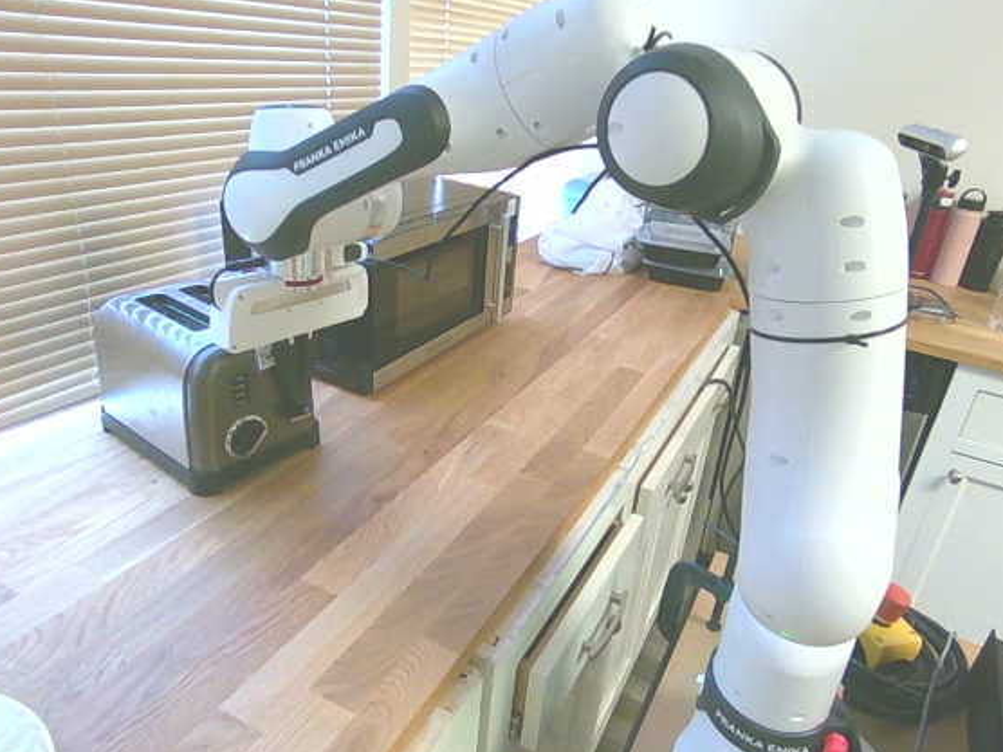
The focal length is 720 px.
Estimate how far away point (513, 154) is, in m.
0.587
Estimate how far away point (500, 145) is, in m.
0.577
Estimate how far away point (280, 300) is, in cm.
80.6
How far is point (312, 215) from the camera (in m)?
0.625
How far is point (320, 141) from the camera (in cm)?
59.8
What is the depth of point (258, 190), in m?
0.630
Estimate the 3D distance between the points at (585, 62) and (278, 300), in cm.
46.1
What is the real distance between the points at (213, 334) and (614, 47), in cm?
52.4
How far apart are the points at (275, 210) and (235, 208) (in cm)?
4.2
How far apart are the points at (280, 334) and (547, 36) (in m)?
0.471
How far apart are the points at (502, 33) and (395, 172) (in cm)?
13.6
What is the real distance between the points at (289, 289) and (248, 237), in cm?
15.7
